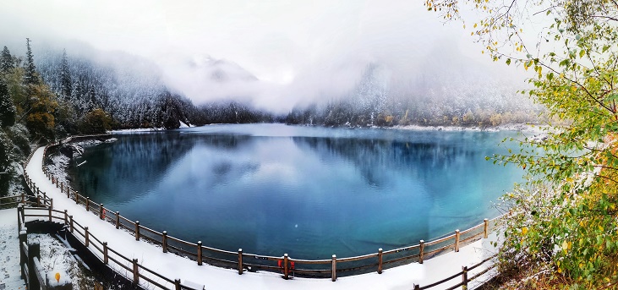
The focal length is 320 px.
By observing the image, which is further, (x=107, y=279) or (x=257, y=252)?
(x=257, y=252)

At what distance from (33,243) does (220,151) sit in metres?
69.1

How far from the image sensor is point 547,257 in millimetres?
8344

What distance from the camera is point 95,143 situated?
7856cm

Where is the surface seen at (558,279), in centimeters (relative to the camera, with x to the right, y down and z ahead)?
(524, 282, 679)

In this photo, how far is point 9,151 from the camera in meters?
24.1

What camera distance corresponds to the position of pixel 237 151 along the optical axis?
77688mm

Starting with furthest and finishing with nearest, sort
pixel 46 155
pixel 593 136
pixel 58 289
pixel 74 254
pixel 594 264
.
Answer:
pixel 46 155 > pixel 74 254 > pixel 58 289 > pixel 594 264 > pixel 593 136

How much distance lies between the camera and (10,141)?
26.9 m

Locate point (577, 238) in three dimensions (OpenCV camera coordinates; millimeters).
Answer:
(2946, 1028, 3541)

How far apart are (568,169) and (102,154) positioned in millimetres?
72221

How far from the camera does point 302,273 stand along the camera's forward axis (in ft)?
54.2

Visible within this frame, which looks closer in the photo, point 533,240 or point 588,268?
point 588,268

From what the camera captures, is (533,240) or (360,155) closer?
(533,240)

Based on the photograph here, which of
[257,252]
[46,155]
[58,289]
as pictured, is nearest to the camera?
[58,289]

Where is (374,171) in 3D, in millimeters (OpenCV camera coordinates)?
(10675, 4243, 52312)

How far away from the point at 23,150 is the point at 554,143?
1776 inches

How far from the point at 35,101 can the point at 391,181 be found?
1921 inches

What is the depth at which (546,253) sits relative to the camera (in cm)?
802

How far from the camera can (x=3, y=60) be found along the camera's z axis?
51.7 m

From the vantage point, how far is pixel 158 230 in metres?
23.9

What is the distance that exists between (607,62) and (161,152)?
259 feet

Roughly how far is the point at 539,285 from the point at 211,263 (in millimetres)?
15251
